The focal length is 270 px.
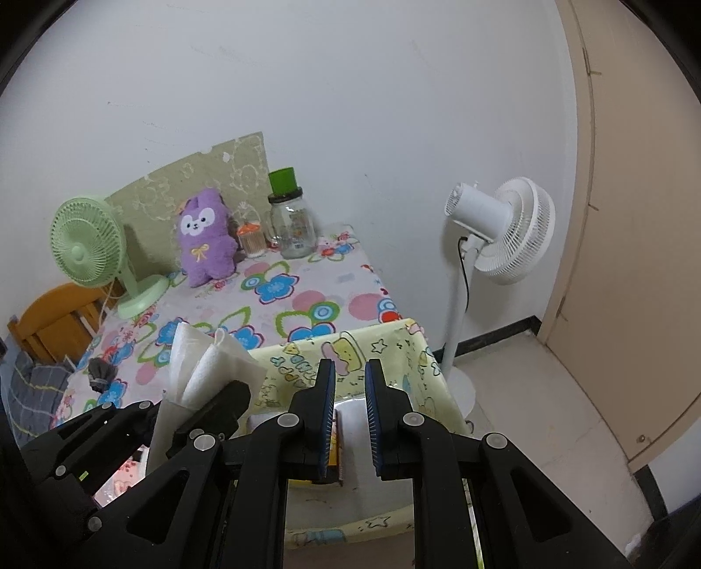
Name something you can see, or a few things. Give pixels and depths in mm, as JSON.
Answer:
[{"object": "towel", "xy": [210, 363], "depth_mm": 108}]

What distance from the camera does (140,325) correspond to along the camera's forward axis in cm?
45.4

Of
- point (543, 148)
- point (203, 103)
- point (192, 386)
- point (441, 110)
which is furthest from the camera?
point (543, 148)

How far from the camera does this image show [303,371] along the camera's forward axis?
0.225 meters

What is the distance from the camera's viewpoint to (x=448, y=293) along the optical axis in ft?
2.905

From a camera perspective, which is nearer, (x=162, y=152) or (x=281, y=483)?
(x=281, y=483)

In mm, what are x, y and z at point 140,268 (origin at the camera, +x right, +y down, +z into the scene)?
(-601, -93, 608)

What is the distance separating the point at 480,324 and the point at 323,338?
0.996 m

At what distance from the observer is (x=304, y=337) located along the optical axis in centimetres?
36.3

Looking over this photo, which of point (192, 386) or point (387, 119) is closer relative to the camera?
point (192, 386)

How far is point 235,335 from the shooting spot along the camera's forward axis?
0.385 metres

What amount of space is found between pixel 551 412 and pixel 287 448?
3.988 ft

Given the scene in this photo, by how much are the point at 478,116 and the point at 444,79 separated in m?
0.146

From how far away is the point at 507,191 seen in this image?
55.7cm

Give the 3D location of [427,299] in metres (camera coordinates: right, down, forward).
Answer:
(0.265, -0.004, 0.881)

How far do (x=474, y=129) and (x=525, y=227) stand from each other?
1.093ft

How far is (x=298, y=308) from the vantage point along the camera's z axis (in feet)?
1.364

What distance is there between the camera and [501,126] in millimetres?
573
